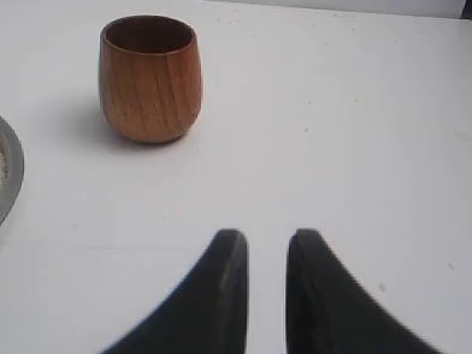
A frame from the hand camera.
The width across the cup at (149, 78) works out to 73 millimetres.
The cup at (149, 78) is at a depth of 402 millimetres.
